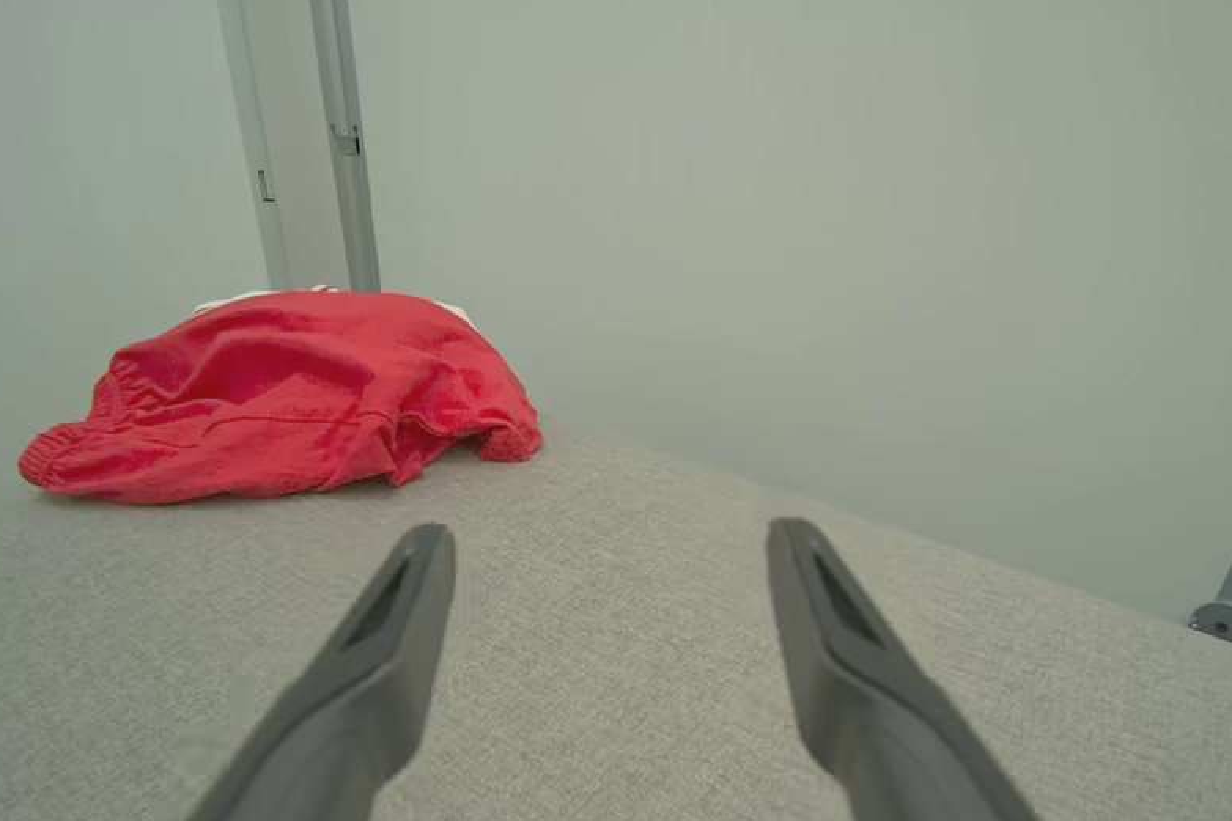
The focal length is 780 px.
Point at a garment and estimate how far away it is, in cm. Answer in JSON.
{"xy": [285, 390], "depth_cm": 41.7}
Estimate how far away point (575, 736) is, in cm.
25.2
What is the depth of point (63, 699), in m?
0.275
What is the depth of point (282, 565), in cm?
34.5
